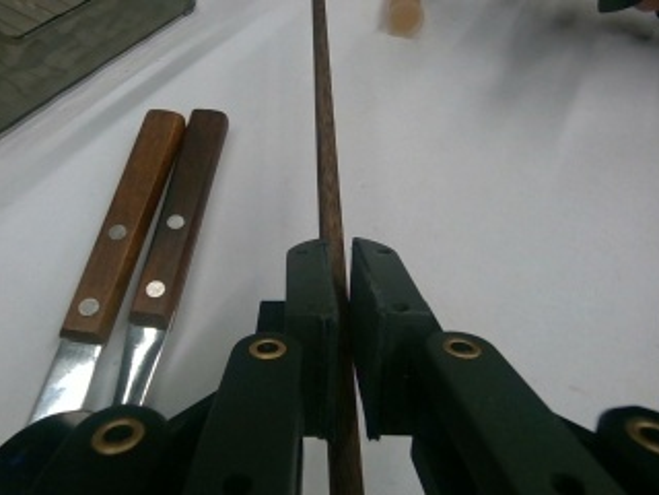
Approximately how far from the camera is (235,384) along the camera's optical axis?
0.06 meters

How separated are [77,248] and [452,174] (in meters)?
0.16

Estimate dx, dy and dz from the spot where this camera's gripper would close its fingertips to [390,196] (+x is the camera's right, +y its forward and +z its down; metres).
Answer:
(0.024, 0.077, -0.029)

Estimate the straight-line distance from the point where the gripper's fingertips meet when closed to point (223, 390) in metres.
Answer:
0.06

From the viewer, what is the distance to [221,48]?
22.8 centimetres

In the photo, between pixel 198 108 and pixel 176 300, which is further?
pixel 198 108

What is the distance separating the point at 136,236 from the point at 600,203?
19.8cm

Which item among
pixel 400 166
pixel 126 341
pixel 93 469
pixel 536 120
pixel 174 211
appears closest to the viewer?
pixel 93 469

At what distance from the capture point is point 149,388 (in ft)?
0.43

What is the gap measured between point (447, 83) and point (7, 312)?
0.739ft

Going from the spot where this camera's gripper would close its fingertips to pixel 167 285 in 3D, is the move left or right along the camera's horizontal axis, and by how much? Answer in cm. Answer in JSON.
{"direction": "left", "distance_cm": 5.3}

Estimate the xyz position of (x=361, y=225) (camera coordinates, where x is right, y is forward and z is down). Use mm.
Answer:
(12, 180, -9)

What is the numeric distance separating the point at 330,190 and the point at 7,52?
0.14 meters

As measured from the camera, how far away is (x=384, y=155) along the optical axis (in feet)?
0.67

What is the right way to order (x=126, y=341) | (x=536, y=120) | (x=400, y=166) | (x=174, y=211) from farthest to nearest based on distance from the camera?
(x=536, y=120), (x=400, y=166), (x=174, y=211), (x=126, y=341)

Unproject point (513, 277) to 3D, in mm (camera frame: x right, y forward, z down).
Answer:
(71, 179, 12)

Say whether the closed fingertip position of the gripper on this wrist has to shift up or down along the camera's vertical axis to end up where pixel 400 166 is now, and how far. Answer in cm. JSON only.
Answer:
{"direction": "up", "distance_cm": 4.4}

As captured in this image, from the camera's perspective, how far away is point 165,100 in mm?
201

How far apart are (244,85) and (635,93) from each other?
0.22 meters

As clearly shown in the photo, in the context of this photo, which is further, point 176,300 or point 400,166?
point 400,166

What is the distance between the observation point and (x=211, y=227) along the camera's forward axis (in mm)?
167

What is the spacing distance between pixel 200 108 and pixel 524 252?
14.6cm

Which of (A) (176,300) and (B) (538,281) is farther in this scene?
(B) (538,281)

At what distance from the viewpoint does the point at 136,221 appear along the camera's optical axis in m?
0.15

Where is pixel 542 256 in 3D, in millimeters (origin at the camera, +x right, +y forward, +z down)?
(86, 187, 4)

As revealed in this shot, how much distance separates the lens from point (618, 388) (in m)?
0.16

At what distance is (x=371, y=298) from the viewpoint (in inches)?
3.24
